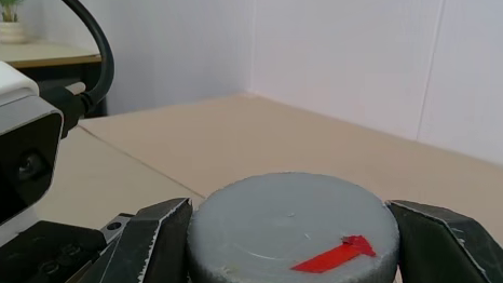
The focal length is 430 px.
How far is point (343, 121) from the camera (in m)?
0.79
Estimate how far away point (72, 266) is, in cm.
14.7
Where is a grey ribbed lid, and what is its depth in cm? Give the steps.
Pixel: (288, 240)
Edges: (190, 250), (396, 250)
Apparent size = 396 − 190 = 206 px
Real size ≈ 4.1 cm
Distance = focal length × real size / apparent size = 430 × 4.1 / 206 = 8.6 cm
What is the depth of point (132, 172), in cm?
54.4
